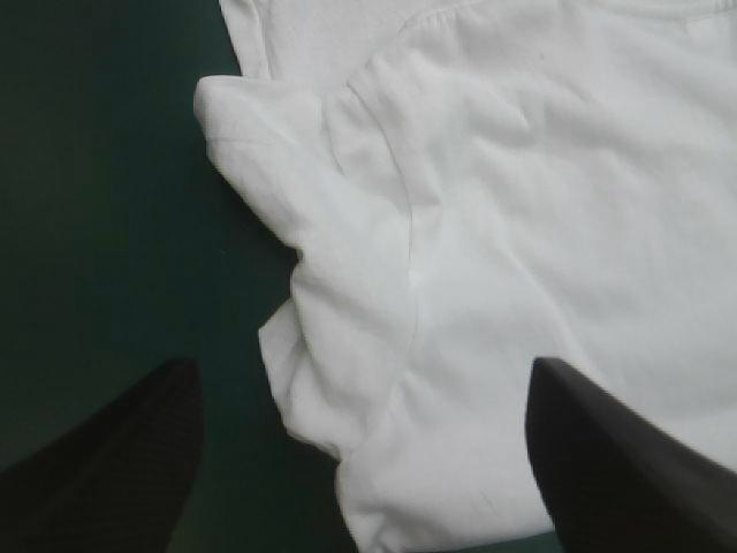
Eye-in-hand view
(1) the depth at the spot at pixel (413, 194)? (in centimeters) Roughly is fine.
Solution: 27 cm.
(2) Between the spot at pixel (621, 531) and the spot at pixel (61, 105), which is at greater depth?
Solution: The spot at pixel (61, 105).
(3) How far away does the spot at pixel (361, 502) sit from the point where this was shot? (in centimeters) Roughly is fine.
Solution: 21 cm.
(4) If I'm looking through this camera, how far away is the spot at pixel (348, 179)? (in centimeters) Roughly is fine.
Solution: 26 cm.
(5) Depth to the spot at pixel (557, 52), please. (in centimeters) Roughly is fine.
Solution: 29 cm.
(6) Depth estimate for the spot at pixel (669, 182), please. (in centimeters) Roughly is fine.
Solution: 28 cm.
